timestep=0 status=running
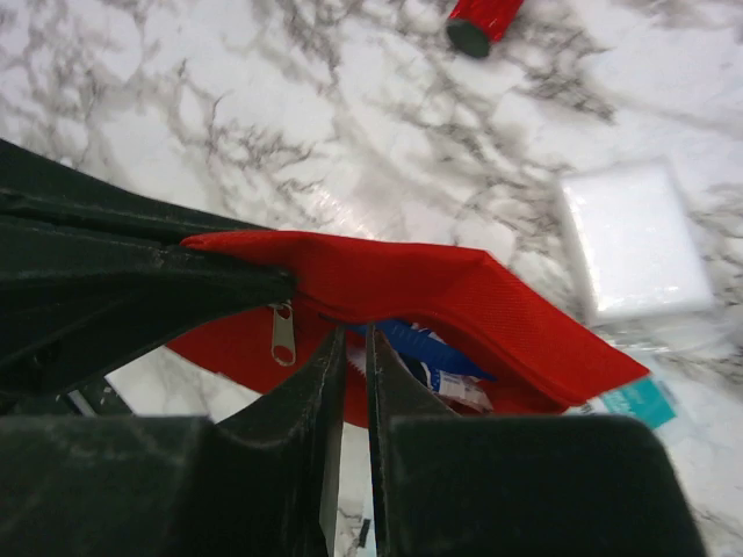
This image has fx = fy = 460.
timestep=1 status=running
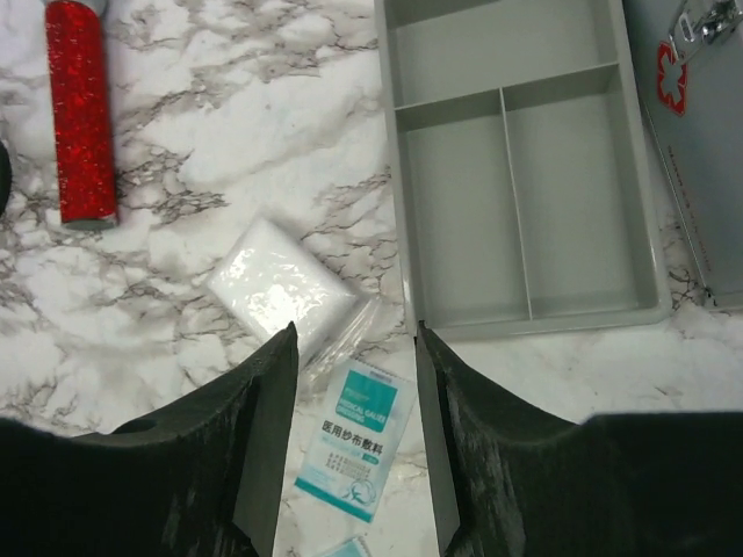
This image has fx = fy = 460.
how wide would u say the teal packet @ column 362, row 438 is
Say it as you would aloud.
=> five centimetres
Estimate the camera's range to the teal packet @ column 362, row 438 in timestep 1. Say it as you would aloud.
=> thirty-one centimetres
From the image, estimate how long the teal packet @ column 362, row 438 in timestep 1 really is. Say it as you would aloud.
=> ten centimetres
